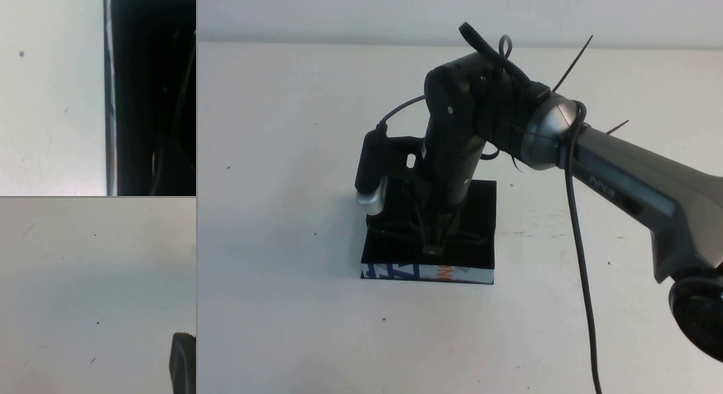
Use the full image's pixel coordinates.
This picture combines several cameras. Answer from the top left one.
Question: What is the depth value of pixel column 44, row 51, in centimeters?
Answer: 16.4 centimeters.

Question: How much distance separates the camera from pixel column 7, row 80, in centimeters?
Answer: 16.7 centimeters.

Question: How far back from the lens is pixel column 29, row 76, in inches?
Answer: 6.6 inches.

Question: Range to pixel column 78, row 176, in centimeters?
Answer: 18.0 centimeters.

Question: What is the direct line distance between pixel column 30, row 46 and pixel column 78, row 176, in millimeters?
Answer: 96 millimeters.

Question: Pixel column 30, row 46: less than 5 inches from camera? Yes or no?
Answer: No.

